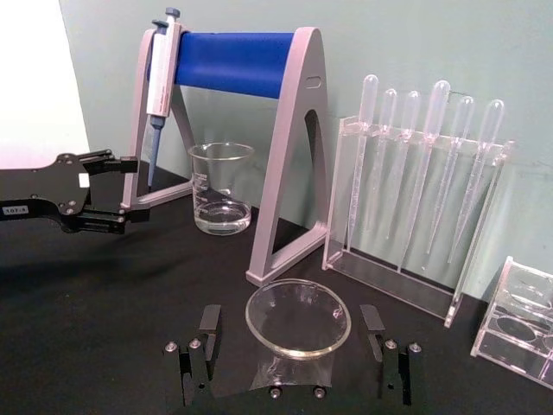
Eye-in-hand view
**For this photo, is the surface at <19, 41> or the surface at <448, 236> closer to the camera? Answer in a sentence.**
Of the surface at <19, 41> and the surface at <448, 236>, the camera is closer to the surface at <448, 236>.

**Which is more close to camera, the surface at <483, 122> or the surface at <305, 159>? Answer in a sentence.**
Of the two, the surface at <483, 122> and the surface at <305, 159>, the one nearest the camera is the surface at <483, 122>.

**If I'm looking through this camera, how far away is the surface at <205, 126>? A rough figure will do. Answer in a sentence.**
In camera coordinates, the surface at <205, 126> has a depth of 25 inches.

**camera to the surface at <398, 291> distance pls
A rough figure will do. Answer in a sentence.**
Judging by eye, the surface at <398, 291> is 15 inches from the camera.

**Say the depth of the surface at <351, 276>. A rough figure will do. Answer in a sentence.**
From the viewpoint of this photo, the surface at <351, 276> is 16 inches away.

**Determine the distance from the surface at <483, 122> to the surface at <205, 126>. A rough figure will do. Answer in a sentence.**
The real-world distance between the surface at <483, 122> and the surface at <205, 126> is approximately 18 inches.

